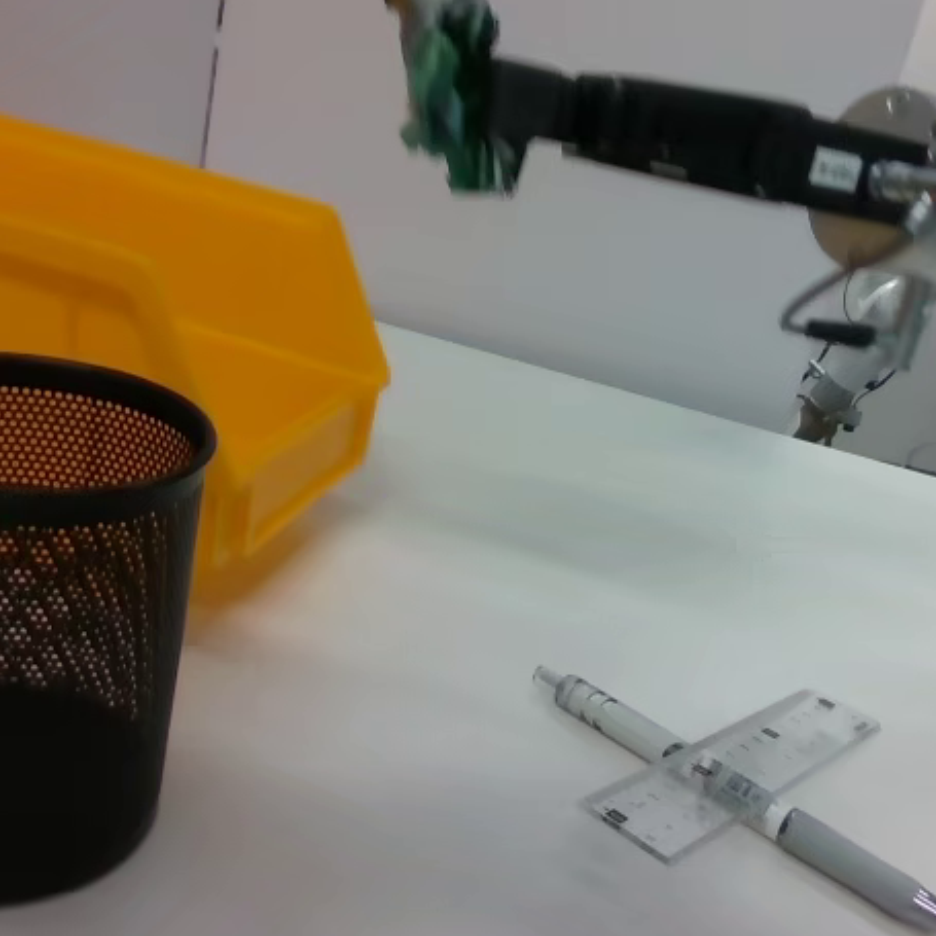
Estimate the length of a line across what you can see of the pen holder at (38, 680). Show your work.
Actual span ≈ 12.8 cm
Endpoints: (38, 358), (38, 895)
Span in the image = 895 - 358 = 537 px
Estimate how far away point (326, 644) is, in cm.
41.9
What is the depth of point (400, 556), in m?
0.491
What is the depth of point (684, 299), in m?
0.772
